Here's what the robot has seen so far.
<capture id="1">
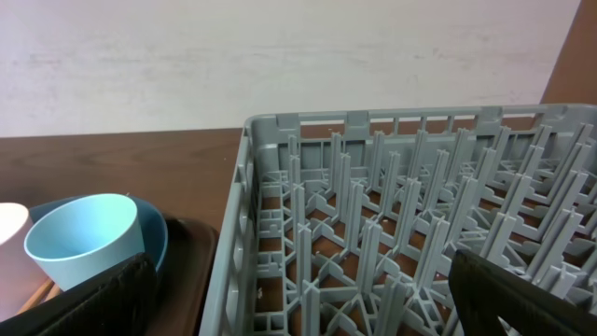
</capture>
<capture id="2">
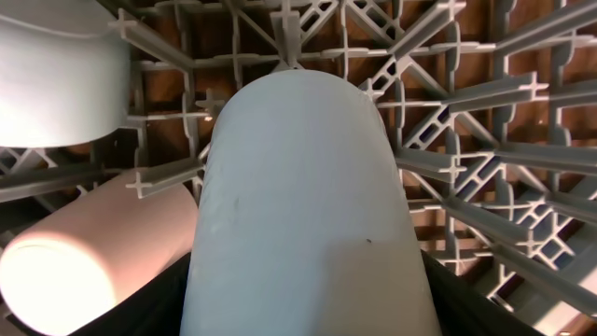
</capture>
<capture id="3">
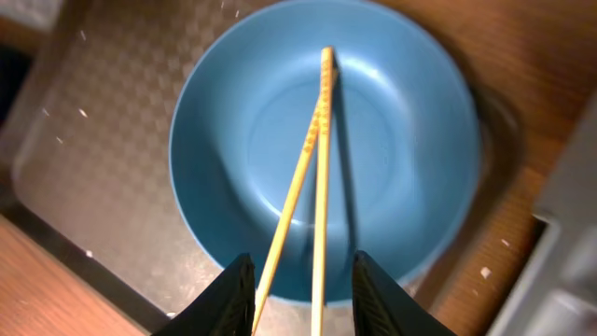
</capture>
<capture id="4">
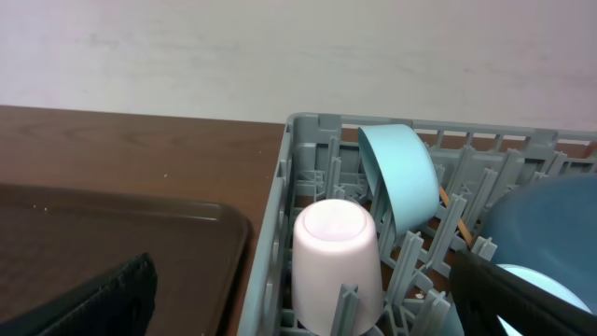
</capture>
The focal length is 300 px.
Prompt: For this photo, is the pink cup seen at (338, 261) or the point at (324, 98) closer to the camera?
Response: the pink cup seen at (338, 261)

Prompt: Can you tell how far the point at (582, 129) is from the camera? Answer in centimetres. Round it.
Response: 58 centimetres

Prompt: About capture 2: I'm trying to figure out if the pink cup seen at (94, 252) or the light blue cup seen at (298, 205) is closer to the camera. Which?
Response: the light blue cup

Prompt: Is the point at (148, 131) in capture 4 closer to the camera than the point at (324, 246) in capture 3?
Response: no

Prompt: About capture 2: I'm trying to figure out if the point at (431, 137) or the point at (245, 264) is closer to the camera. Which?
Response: the point at (245, 264)

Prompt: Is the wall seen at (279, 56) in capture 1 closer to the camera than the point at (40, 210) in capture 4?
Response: no

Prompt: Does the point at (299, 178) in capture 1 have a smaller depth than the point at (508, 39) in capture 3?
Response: no

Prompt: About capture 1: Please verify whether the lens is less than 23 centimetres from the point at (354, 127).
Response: no

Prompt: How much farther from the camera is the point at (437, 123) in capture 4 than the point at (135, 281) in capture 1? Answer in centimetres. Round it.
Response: 31 centimetres

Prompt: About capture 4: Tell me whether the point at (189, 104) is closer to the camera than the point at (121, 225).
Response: no

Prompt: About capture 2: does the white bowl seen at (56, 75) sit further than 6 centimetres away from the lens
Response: yes

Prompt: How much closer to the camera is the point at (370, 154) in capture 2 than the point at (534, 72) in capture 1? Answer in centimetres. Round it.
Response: 51 centimetres

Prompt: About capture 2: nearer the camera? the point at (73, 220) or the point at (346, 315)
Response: the point at (346, 315)

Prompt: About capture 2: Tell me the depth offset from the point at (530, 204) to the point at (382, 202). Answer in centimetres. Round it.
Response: -14 centimetres

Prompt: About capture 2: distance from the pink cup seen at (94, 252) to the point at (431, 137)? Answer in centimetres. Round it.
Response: 21 centimetres

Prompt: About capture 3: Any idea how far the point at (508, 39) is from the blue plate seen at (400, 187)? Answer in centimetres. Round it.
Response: 14 centimetres

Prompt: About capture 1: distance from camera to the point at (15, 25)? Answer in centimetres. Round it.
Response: 50 centimetres

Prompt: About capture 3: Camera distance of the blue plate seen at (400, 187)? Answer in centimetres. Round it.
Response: 22 centimetres

